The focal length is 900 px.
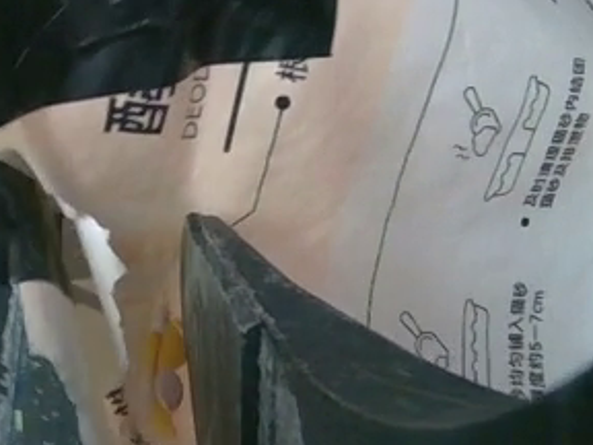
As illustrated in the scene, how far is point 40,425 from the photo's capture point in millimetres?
402

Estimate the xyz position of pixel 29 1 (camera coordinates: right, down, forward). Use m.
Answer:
(-0.038, -0.032, 0.122)

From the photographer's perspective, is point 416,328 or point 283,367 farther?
point 416,328

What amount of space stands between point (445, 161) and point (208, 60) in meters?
0.050

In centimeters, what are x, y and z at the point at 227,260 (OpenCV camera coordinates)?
(-0.9, 0.5, 12.0)

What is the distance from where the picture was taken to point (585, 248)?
18.7 cm

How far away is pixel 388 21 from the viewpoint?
15.1 centimetres

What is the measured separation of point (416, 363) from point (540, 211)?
99 millimetres

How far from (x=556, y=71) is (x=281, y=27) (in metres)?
0.059

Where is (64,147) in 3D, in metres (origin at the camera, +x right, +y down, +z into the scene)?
(-0.034, -0.011, 0.129)

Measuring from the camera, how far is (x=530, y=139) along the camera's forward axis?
0.175 meters

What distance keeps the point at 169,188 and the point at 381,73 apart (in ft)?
0.133

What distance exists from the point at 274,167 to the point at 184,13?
3.0 cm

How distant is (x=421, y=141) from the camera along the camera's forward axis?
0.533 ft

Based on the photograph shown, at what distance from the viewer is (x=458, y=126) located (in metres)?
0.166

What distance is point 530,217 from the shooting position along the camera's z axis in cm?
18.2

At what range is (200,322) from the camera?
0.386 feet

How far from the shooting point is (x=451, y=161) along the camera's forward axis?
168 millimetres

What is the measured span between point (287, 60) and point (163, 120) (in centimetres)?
2.2
